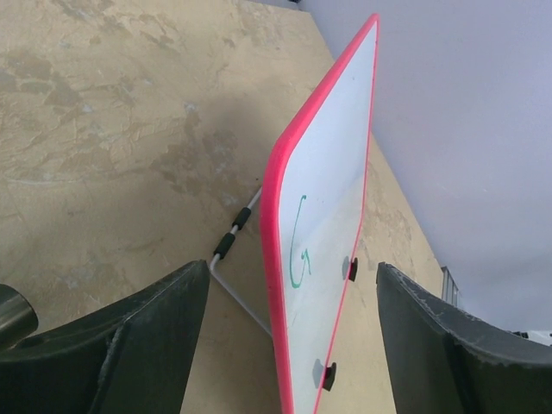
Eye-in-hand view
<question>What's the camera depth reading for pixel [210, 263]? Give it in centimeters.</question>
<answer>32.9cm</answer>
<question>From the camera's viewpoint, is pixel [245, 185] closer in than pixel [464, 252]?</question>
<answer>yep</answer>
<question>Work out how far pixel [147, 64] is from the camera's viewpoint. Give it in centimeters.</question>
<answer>36.0cm</answer>
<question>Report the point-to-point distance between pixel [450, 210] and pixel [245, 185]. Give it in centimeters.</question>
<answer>65.0cm</answer>
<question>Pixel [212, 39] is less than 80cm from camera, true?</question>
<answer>yep</answer>
